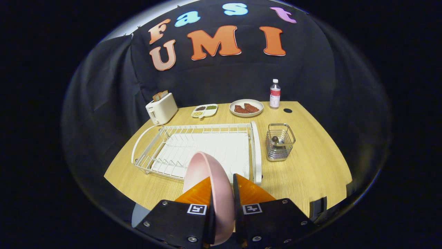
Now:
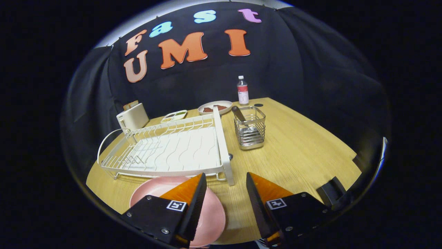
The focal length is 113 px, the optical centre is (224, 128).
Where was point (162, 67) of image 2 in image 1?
[193, 58]
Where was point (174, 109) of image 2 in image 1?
[204, 101]
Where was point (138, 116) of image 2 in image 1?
[168, 106]
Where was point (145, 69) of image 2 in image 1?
[174, 58]
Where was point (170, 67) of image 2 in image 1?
[201, 59]
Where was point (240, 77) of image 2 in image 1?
[274, 81]
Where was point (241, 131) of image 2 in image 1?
[272, 144]
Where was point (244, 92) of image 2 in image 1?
[277, 96]
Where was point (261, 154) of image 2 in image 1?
[282, 167]
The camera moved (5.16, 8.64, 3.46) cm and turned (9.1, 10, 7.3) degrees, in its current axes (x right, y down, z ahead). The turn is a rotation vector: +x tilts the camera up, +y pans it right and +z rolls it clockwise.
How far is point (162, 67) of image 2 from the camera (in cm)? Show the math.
Match in image 1: (193, 58)
Lens distortion: too large to triangulate
Estimated depth ≈ 59.1 cm
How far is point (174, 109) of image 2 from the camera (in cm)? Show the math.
Match in image 1: (204, 101)
Lens distortion: too large to triangulate
Estimated depth ≈ 76.7 cm
